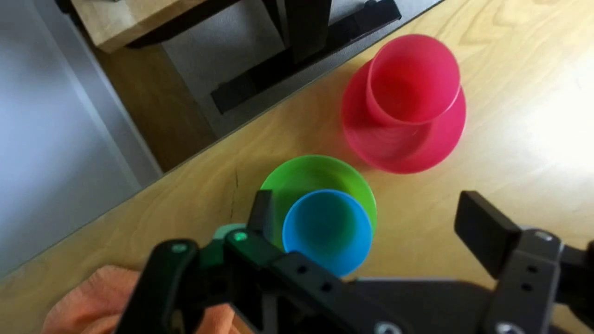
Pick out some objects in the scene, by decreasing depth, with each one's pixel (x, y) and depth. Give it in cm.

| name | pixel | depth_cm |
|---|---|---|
| orange cloth | [96, 305] | 37.5 |
| pink plate | [402, 149] | 35.9 |
| pink cup | [412, 79] | 35.9 |
| blue cup | [330, 228] | 35.8 |
| green plate | [297, 177] | 33.8 |

